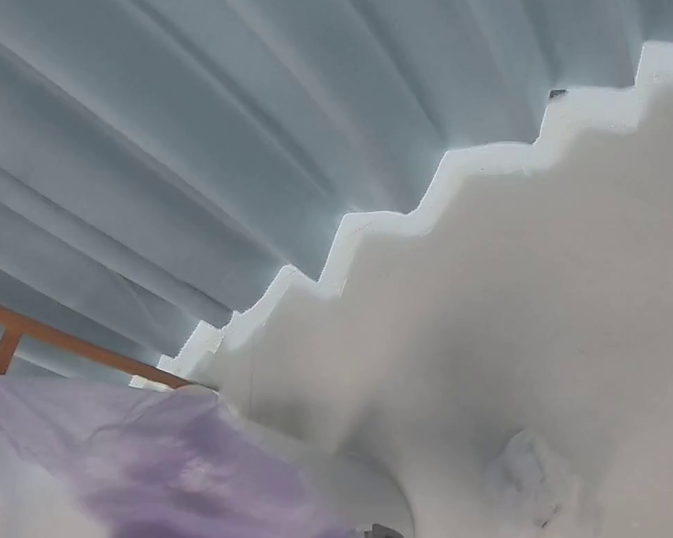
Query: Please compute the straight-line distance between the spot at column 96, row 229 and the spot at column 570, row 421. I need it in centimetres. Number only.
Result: 70.3
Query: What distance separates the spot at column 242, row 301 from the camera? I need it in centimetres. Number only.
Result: 71.0
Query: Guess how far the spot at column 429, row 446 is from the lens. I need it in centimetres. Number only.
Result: 34.3
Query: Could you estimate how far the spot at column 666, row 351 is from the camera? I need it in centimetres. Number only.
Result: 23.7
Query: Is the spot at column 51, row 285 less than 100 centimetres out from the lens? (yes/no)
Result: yes
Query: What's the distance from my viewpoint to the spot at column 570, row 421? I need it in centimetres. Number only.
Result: 26.5
